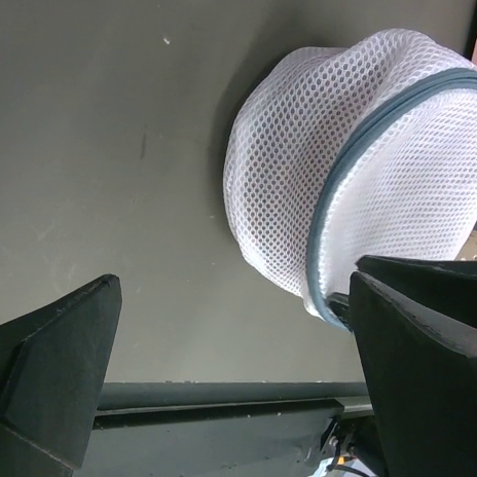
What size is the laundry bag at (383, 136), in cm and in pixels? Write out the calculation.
Real size ~ 16.2 cm
Opposite edges: (271, 280), (451, 50)
Size in the image = sqrt((451 - 271)**2 + (280 - 50)**2) = 292 px
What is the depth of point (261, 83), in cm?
24.7
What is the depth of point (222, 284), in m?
0.323
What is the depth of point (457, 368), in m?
0.075
